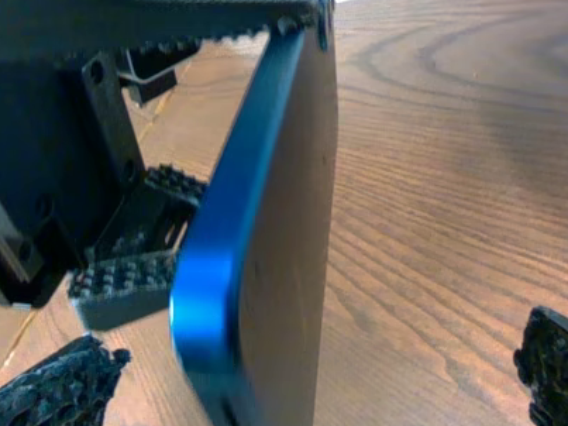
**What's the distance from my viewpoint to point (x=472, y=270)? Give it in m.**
0.300 m

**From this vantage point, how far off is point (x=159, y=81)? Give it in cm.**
20.0 cm

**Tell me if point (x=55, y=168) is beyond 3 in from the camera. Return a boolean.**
true

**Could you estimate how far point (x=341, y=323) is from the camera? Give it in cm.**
35.5 cm

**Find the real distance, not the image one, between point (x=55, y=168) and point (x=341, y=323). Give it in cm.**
26.6 cm

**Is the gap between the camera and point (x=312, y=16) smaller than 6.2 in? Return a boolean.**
true

